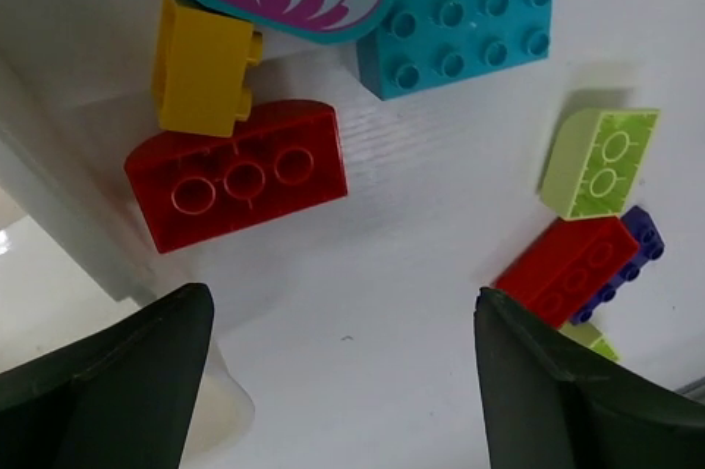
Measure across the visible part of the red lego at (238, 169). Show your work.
Real size ≈ 6.2 cm
Opposite edges: (137, 201), (337, 138)
Size in the image = √((337 - 137)² + (201 - 138)²) = 210 px
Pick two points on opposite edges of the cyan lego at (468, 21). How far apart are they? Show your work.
Real size ≈ 6.4 cm
Opposite edges: (357, 49), (552, 0)
Size in the image = √((552 - 357)² + (49 - 0)²) = 201 px
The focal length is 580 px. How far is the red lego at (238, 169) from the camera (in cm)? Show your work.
Distance = focal length · real size / size in the image = 580 · 6.2 / 210 = 17.1 cm
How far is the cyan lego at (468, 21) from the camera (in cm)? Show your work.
Distance = focal length · real size / size in the image = 580 · 6.4 / 201 = 18.5 cm
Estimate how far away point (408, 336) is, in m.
0.273
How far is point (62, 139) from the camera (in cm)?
17.0
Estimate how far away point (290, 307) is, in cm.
23.7
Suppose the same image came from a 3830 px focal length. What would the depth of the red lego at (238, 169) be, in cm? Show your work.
Distance = focal length · real size / size in the image = 3830 · 6.2 / 210 = 113.1 cm
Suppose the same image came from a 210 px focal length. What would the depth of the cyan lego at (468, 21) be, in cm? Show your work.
Distance = focal length · real size / size in the image = 210 · 6.4 / 201 = 6.7 cm
